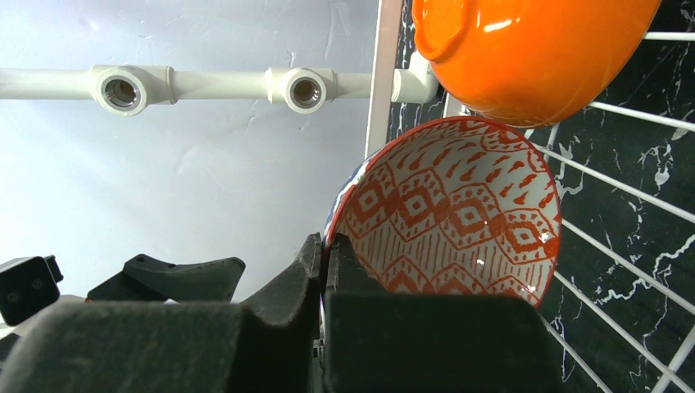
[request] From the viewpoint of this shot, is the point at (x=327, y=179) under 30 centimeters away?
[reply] no
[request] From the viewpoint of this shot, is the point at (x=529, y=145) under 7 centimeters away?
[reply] no
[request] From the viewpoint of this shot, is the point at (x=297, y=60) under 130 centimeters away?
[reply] yes
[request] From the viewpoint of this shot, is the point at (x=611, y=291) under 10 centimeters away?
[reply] no
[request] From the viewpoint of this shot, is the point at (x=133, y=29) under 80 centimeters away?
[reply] yes
